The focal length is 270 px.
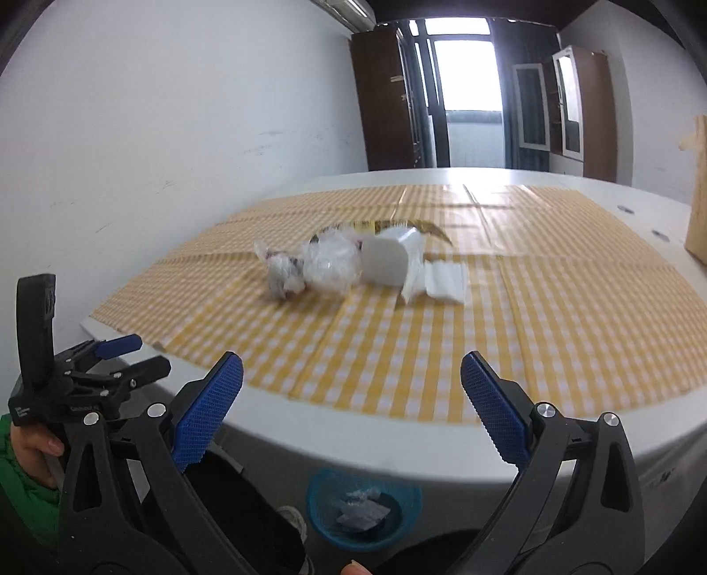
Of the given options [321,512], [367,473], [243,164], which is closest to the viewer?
[367,473]

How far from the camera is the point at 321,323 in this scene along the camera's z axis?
290 mm

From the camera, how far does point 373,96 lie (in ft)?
6.651

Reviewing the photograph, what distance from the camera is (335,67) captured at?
1613mm

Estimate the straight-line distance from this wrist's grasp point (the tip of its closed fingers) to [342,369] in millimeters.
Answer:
109

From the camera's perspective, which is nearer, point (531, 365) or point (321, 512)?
point (531, 365)

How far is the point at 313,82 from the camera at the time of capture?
137.9 centimetres

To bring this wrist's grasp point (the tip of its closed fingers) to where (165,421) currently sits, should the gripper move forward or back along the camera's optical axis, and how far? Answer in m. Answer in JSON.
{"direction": "back", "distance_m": 0.070}

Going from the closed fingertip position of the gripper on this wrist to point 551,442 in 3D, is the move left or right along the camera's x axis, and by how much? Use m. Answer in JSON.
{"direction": "right", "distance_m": 0.055}

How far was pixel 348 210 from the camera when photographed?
65.7 cm

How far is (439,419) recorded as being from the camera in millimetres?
171

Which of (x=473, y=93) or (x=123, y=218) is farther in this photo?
(x=473, y=93)

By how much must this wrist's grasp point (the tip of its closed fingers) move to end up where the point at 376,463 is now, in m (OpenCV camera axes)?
(0.016, 0.084, 0.020)

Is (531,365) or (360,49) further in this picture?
(360,49)

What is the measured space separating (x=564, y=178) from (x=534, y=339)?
1.031 m

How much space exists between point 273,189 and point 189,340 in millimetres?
1023

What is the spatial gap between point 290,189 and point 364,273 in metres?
0.893

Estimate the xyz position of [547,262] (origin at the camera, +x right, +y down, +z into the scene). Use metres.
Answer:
(0.284, -0.027, 0.319)

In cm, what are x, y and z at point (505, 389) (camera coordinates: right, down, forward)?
(5.4, 3.8, 7.8)

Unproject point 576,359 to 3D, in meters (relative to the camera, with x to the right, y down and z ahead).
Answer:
(0.204, 0.071, 0.175)

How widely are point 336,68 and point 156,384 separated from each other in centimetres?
226.7

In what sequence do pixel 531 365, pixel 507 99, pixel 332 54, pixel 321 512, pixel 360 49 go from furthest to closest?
1. pixel 507 99
2. pixel 360 49
3. pixel 332 54
4. pixel 321 512
5. pixel 531 365

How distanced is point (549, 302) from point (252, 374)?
1.066 feet

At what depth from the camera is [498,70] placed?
2.120 m

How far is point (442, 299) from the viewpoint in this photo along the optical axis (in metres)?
0.286

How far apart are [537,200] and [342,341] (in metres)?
0.645

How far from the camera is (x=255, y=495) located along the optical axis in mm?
350
